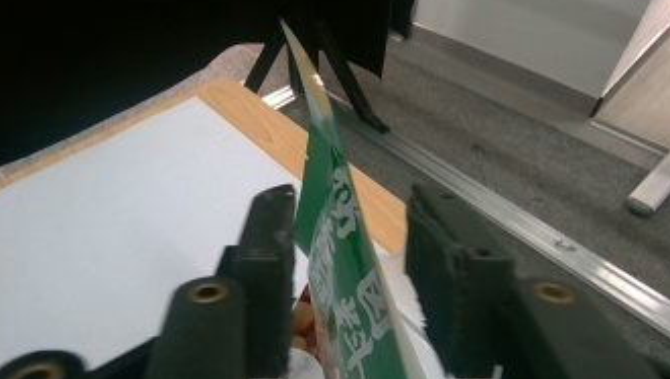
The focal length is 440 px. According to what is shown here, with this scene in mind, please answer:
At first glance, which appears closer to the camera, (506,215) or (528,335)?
(528,335)

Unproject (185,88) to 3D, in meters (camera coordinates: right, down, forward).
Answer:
(-0.517, -0.352, 1.508)

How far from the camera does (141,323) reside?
0.32 metres

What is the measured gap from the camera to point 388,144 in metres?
1.44

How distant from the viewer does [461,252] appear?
0.253ft

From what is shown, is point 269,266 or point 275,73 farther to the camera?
point 275,73

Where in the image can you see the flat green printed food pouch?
(342,258)

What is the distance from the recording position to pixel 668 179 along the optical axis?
127.4 cm

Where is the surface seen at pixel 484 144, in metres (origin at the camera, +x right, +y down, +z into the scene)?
(0.477, -0.143, 1.441)

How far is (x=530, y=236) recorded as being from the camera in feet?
3.93

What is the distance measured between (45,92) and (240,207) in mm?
1036

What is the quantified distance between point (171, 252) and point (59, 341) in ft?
0.33

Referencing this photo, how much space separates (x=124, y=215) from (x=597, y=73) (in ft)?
4.99

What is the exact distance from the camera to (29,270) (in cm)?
34.4

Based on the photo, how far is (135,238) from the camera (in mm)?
367

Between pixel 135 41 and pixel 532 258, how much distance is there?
4.018 feet

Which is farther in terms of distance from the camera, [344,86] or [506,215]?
[344,86]

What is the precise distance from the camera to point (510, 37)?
157.9cm
